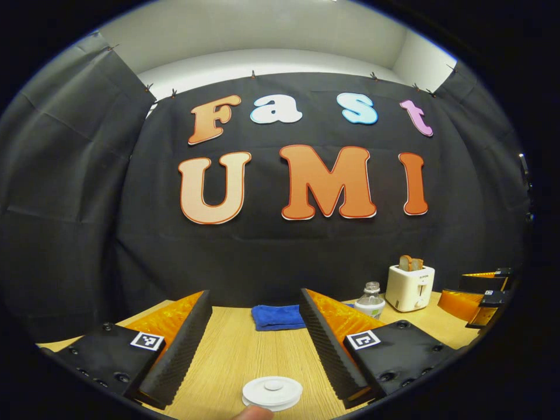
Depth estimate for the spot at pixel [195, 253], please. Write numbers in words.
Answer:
sixty-seven centimetres
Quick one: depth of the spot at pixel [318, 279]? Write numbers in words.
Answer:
sixty-four centimetres
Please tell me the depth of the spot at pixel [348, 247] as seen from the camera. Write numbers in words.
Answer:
sixty-three centimetres
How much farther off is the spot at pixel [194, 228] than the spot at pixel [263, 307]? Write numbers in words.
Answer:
nine centimetres
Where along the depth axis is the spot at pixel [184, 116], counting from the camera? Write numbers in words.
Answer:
eighty-one centimetres
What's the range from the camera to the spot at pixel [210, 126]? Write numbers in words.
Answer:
seventy-nine centimetres
